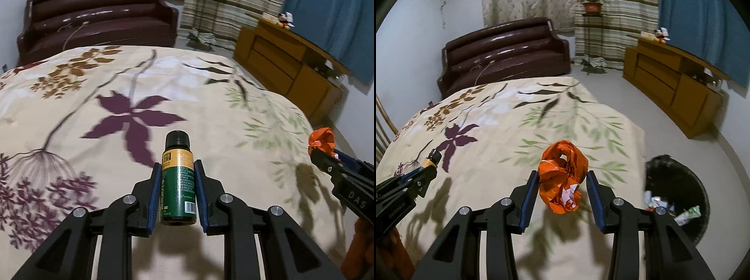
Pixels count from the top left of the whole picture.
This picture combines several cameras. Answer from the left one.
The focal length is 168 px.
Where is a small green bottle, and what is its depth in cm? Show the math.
Position in the image: (178, 185)
Opposite edges: (160, 178), (195, 178)
Size in the image = 195 - 160 = 35 px
Physical size ~ 2.2 cm
Depth = focal length * physical size / size in the image = 168 * 2.2 / 35 = 10.6 cm
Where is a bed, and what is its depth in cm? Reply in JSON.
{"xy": [39, 112], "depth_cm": 19.0}
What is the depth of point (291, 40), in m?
1.080
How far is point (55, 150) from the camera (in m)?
0.155
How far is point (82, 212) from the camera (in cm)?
6.3
